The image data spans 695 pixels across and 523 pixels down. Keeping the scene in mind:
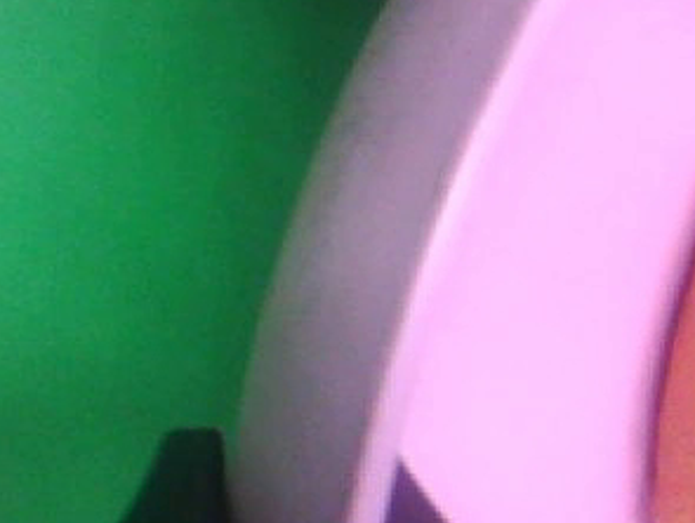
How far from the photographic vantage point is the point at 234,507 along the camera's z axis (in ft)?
0.336

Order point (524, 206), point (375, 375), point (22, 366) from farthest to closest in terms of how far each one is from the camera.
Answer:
point (22, 366) → point (524, 206) → point (375, 375)

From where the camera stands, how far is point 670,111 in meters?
0.155

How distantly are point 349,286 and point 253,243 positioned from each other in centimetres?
13.2

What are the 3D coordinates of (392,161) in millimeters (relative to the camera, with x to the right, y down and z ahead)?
(3, -8, 92)

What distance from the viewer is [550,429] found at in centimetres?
15.3

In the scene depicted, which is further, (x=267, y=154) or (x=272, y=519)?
(x=267, y=154)

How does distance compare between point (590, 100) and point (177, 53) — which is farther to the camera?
point (177, 53)

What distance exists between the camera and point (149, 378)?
214mm

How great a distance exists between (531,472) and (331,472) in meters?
0.066

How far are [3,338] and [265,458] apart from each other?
4.22 inches

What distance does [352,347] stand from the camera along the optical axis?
0.296 feet

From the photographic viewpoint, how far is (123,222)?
20.2cm

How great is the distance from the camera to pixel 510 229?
14.1 cm

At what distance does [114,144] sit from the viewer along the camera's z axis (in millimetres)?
197

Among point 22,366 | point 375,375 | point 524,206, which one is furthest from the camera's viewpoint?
point 22,366

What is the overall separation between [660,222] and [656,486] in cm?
3.7

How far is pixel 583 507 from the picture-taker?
15.9cm

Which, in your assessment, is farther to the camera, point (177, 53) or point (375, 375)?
point (177, 53)

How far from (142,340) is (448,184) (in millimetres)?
134

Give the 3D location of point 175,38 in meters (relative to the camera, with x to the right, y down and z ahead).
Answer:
(-0.029, -0.038, 0.199)

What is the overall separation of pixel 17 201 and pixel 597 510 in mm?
100

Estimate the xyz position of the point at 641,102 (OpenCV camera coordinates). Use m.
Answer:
(0.037, -0.020, 0.151)
